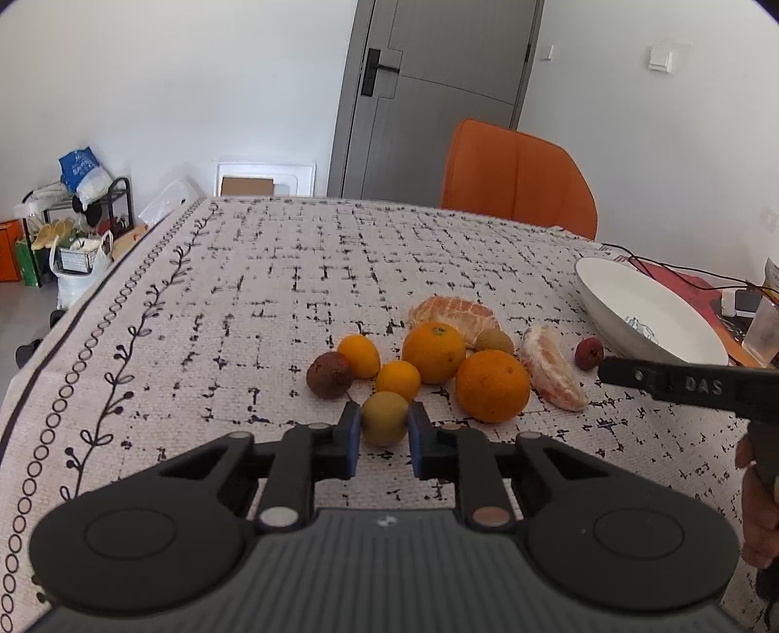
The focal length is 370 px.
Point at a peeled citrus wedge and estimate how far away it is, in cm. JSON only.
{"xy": [550, 375], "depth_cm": 21.1}
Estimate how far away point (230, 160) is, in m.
1.40
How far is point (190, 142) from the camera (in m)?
1.30
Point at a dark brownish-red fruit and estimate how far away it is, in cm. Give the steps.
Pixel: (329, 375)
Opposite edges: (315, 395), (345, 357)
Span in pixels = sqrt((345 - 315)^2 + (395 - 357)^2) = 48 px
Real span ≈ 2.5 cm
Depth = focal length * real span / span in pixels = 370 * 2.5 / 48 = 19.3 cm
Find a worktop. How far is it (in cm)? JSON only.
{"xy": [194, 341], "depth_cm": 20.0}
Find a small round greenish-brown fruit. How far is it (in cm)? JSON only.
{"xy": [384, 418], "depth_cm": 13.8}
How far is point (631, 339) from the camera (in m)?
0.25
